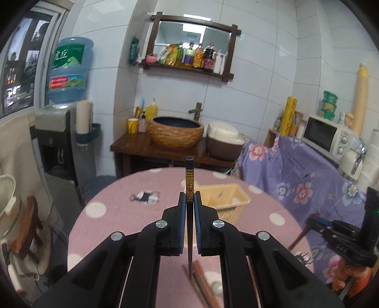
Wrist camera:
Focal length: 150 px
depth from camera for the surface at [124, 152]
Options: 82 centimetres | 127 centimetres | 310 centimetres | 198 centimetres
82 centimetres
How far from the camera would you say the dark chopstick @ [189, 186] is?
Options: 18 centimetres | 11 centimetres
11 centimetres
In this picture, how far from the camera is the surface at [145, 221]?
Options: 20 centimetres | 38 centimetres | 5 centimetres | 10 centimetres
38 centimetres
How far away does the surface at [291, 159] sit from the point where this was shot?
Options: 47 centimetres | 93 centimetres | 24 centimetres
93 centimetres
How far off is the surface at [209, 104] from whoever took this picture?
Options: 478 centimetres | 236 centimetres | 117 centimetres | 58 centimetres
117 centimetres
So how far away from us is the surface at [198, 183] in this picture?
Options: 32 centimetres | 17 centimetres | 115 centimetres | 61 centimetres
61 centimetres
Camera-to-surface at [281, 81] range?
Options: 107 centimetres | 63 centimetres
107 centimetres
